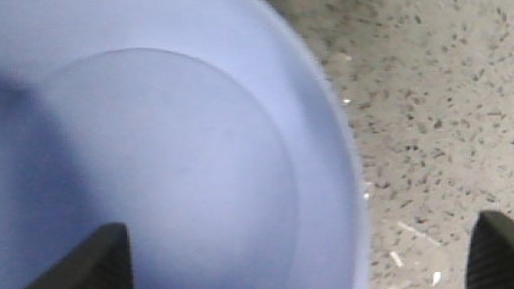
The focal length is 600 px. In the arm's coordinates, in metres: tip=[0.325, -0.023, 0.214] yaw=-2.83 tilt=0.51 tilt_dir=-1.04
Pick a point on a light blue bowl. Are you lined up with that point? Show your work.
Light blue bowl: pixel (99, 78)
Spot straight below the gripper: (326, 240)
Offset right in the picture ~ -0.078 m
Offset up in the picture ~ 0.052 m
Picture right, in the arm's axes = (cos(yaw), sin(yaw)) = (cos(-2.83), sin(-2.83)) = (-0.952, -0.307)
Picture up, in the arm's axes = (-sin(yaw), cos(yaw)) = (0.307, -0.952)
Move = offset right * picture right + offset up * picture up = -0.078 * (-0.952, -0.307) + 0.052 * (0.307, -0.952) = (0.090, -0.026) m
Target = tip + move = (0.325, -0.023) + (0.090, -0.026) = (0.415, -0.049) m
Length of the move = sqrt(0.090**2 + (-0.026)**2) = 0.094 m
Lined up (within 0.02 m)? 0.094 >= 0.02, so no
